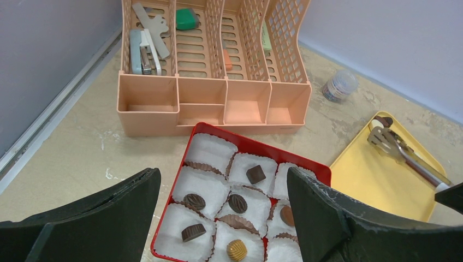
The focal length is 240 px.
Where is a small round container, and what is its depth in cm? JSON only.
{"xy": [339, 87], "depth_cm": 52.3}
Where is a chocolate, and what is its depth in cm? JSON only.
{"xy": [195, 230], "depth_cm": 34.4}
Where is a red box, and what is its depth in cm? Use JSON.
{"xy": [249, 147], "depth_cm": 40.6}
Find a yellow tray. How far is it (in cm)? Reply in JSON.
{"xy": [377, 180], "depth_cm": 49.7}
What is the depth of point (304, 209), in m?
0.112
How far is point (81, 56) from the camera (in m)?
0.434
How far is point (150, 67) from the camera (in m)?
0.422
